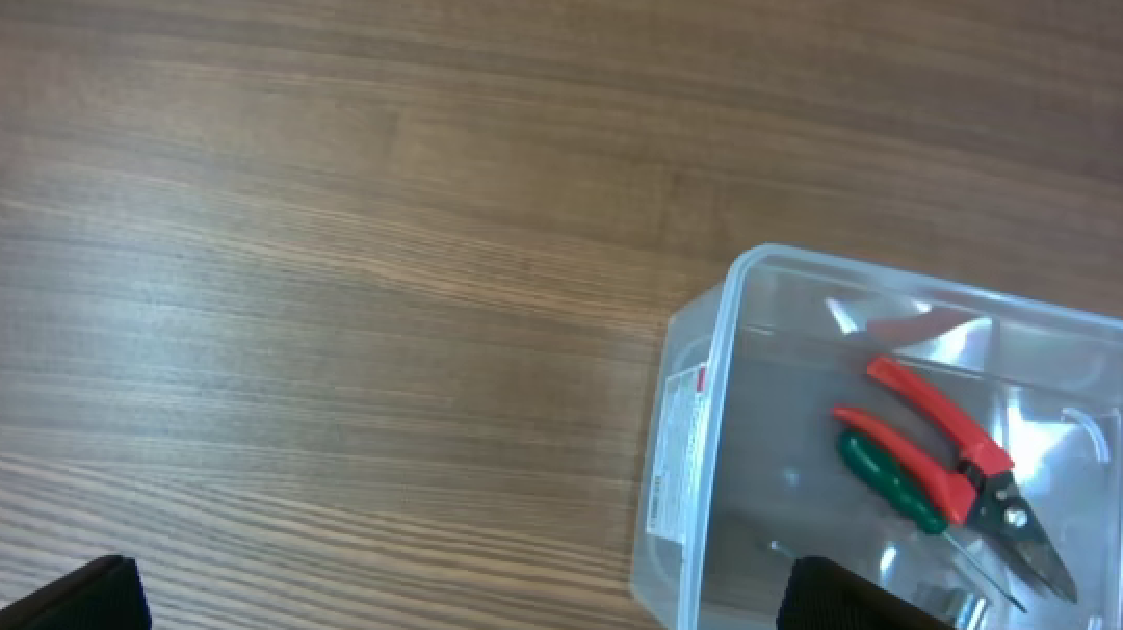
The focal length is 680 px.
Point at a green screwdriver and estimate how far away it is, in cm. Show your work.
Position in the image: (872, 464)
Opposite edges: (842, 434), (1013, 604)
Span in pixels = sqrt((1013 - 842)^2 + (604 - 434)^2) = 241 px
Real span ≈ 14.1 cm
Distance = focal length * real span / span in pixels = 680 * 14.1 / 241 = 39.8 cm
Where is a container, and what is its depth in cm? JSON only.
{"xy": [755, 502], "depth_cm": 37.3}
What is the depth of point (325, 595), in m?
0.345
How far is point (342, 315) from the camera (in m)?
0.366
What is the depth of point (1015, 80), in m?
0.426
